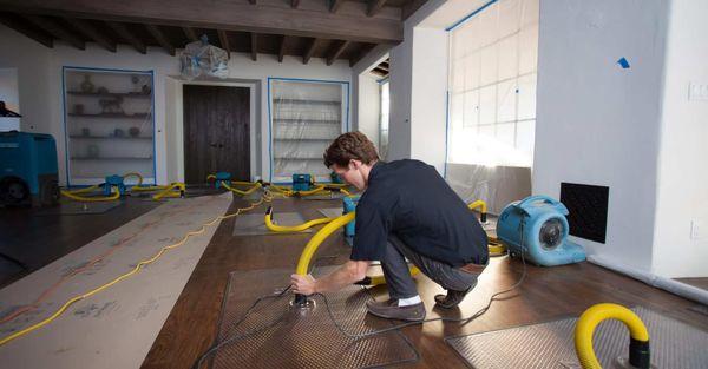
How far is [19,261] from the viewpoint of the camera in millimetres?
2354

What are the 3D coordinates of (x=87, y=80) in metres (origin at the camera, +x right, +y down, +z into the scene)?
(-5.16, -2.01, 7.35)

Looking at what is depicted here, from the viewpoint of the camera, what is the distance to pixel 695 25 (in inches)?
82.1

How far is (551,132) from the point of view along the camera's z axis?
112 inches

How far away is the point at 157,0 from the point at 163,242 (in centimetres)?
368

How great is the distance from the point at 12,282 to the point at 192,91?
697cm

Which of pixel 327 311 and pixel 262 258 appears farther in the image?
pixel 262 258

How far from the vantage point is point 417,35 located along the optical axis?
5305mm

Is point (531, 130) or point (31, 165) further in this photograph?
point (31, 165)

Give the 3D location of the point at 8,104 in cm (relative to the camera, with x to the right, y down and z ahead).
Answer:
(-535, -124, 588)

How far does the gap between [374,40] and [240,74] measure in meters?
3.39

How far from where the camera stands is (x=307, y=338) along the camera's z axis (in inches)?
58.6

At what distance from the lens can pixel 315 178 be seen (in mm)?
8414

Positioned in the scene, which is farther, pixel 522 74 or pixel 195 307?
pixel 522 74

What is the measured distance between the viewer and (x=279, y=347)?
143 centimetres

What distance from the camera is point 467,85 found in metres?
4.76

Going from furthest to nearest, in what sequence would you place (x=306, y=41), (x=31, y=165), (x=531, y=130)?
(x=306, y=41), (x=31, y=165), (x=531, y=130)

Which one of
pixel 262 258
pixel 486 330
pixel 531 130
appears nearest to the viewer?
pixel 486 330

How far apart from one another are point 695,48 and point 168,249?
3517 mm

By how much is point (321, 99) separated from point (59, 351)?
24.4 feet

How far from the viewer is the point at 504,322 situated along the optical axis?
1.65 metres

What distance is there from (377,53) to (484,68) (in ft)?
9.42

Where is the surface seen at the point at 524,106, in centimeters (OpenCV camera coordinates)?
(163, -75, 363)
